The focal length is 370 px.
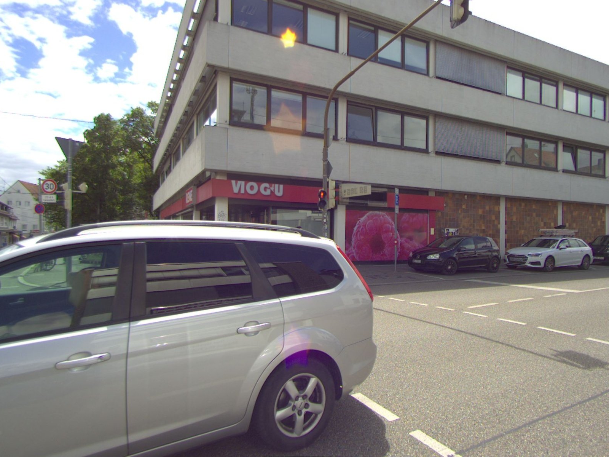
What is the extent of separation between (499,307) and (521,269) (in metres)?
9.46

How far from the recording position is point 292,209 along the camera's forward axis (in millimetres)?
17911

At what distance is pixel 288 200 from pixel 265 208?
3.72ft

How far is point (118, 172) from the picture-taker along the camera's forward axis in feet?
141

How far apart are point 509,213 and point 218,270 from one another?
22.5 meters

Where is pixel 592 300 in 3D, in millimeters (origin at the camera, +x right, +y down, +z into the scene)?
(6239, 1505, 8103)

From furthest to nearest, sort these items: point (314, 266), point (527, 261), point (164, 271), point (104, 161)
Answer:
point (104, 161) > point (527, 261) > point (314, 266) > point (164, 271)

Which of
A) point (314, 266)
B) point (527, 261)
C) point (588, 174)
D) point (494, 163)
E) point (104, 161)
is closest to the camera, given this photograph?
point (314, 266)

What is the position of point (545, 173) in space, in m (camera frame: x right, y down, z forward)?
(14.04, -3.10, 21.90)

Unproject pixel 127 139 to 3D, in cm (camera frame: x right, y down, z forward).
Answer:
(-1839, -883, 3902)

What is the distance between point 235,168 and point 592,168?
24444 mm

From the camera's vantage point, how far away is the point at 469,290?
378 inches

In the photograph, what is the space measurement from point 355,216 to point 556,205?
14.9 m

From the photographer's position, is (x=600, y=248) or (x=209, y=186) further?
(x=600, y=248)

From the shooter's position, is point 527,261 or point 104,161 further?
point 104,161

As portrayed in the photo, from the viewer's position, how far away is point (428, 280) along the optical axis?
1192cm

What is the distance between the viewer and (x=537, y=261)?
51.6 ft

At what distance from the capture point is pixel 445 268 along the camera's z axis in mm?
14062

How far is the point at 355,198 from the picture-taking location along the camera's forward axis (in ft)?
53.8

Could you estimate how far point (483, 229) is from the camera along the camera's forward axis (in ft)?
67.2

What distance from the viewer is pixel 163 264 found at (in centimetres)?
257

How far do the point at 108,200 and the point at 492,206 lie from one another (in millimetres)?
43066

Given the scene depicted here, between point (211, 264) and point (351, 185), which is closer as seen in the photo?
point (211, 264)
